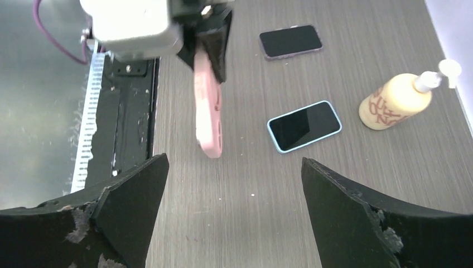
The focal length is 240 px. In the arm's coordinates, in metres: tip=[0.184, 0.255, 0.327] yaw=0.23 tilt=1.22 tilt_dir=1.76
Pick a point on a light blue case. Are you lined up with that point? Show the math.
Light blue case: pixel (283, 152)
Going straight down, the gripper lands at: (217, 200)
Error right in the picture ≈ 0.127 m
Error up in the picture ≈ 0.094 m
Picture right, in the arm's axes = (cos(yaw), sin(yaw)) = (cos(0.23), sin(0.23)) = (0.974, 0.228)
Picture up, in the arm's axes = (-sin(yaw), cos(yaw)) = (-0.228, 0.974)
Move = error right × picture right + error up × picture up = 0.127 × (0.974, 0.228) + 0.094 × (-0.228, 0.974) = (0.102, 0.121) m
Goal = tip + move = (0.184, 0.255) + (0.102, 0.121) = (0.286, 0.376) m
Distance to move = √(0.102² + 0.121²) = 0.158 m
Lined up (within 0.02 m)? 0.158 ≥ 0.02, so no
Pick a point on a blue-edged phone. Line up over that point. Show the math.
Blue-edged phone: pixel (309, 124)
Going straight down, the gripper lands at: (217, 200)
Error right in the picture ≈ 0.187 m
Error up in the picture ≈ 0.155 m
Picture right, in the arm's axes = (cos(yaw), sin(yaw)) = (cos(0.23), sin(0.23)) = (0.974, 0.228)
Picture up, in the arm's axes = (-sin(yaw), cos(yaw)) = (-0.228, 0.974)
Move = error right × picture right + error up × picture up = 0.187 × (0.974, 0.228) + 0.155 × (-0.228, 0.974) = (0.147, 0.194) m
Goal = tip + move = (0.184, 0.255) + (0.147, 0.194) = (0.331, 0.449) m
Distance to move = √(0.147² + 0.194²) = 0.243 m
Already lined up (within 0.02 m)? 0.243 ≥ 0.02, so no
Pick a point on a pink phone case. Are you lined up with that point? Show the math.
Pink phone case: pixel (207, 91)
Going straight down, the gripper lands at: (217, 200)
Error right in the picture ≈ -0.019 m
Error up in the picture ≈ 0.080 m
Picture right, in the arm's axes = (cos(yaw), sin(yaw)) = (cos(0.23), sin(0.23)) = (0.974, 0.228)
Picture up, in the arm's axes = (-sin(yaw), cos(yaw)) = (-0.228, 0.974)
Move = error right × picture right + error up × picture up = -0.019 × (0.974, 0.228) + 0.080 × (-0.228, 0.974) = (-0.037, 0.074) m
Goal = tip + move = (0.184, 0.255) + (-0.037, 0.074) = (0.147, 0.329) m
Distance to move = √((-0.037)² + 0.074²) = 0.083 m
Lined up (within 0.02 m)? 0.083 ≥ 0.02, so no
